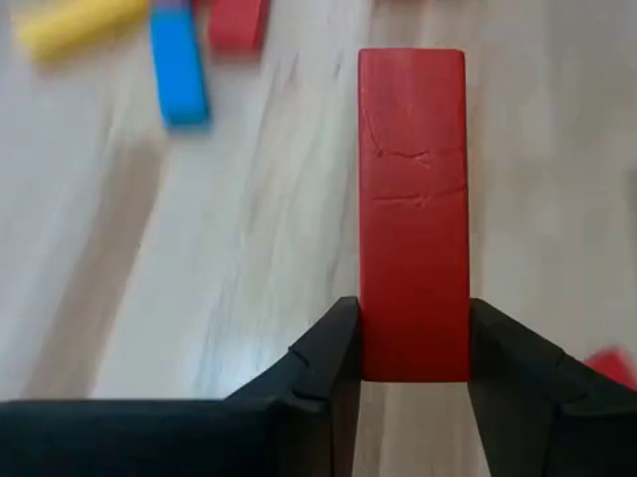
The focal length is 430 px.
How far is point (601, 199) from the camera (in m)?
0.25
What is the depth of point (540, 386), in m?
0.06
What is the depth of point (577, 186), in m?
0.25
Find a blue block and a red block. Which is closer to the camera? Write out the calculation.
Blue block: pixel (181, 88), depth: about 23.3 cm
Red block: pixel (414, 196), depth: about 9.4 cm
Compare the depths: 9.4 < 23.3
Answer: red block
